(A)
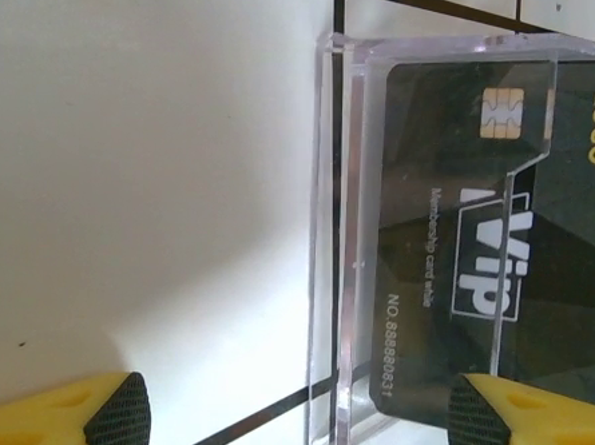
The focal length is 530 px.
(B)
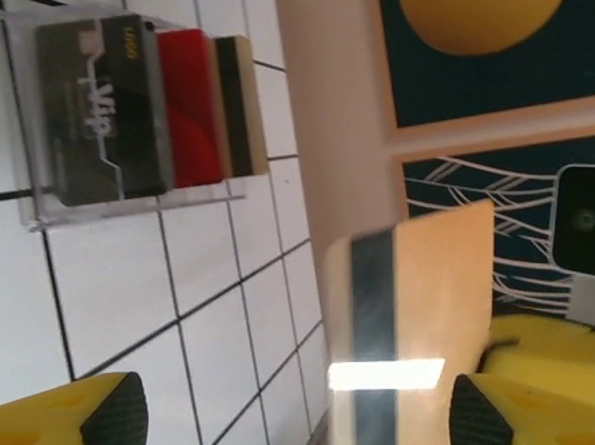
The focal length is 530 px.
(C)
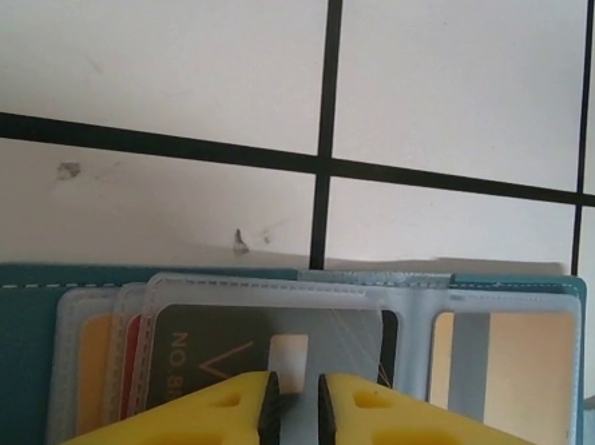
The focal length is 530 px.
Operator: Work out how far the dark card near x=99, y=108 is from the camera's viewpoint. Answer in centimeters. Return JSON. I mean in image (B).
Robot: {"estimate_cm": 26}
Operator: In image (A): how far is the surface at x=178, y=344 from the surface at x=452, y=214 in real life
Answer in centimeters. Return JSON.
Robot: {"estimate_cm": 7}
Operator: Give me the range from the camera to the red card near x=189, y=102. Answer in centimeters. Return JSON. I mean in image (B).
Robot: {"estimate_cm": 29}
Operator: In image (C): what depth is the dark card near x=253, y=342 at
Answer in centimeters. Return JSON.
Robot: {"estimate_cm": 10}
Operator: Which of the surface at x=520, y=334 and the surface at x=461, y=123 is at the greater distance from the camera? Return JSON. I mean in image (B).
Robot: {"estimate": "surface at x=461, y=123"}
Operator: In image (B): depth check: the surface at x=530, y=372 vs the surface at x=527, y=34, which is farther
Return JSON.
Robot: {"estimate": "surface at x=527, y=34"}
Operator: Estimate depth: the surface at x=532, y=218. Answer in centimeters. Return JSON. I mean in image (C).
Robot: {"estimate_cm": 16}
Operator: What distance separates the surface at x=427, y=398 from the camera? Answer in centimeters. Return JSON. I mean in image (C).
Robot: {"estimate_cm": 12}
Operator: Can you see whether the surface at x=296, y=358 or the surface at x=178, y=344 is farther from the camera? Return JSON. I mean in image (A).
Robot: {"estimate": "surface at x=296, y=358"}
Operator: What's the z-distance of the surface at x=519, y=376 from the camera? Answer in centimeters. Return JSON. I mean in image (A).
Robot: {"estimate_cm": 12}
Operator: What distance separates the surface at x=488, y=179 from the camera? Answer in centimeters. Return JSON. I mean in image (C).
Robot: {"estimate_cm": 14}
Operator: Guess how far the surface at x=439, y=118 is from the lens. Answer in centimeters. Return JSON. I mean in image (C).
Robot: {"estimate_cm": 13}
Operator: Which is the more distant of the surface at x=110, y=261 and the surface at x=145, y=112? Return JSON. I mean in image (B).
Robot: {"estimate": "surface at x=110, y=261"}
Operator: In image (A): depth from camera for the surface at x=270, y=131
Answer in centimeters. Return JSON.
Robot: {"estimate_cm": 11}
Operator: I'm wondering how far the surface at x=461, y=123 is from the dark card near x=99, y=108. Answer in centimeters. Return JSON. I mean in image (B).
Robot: {"estimate_cm": 47}
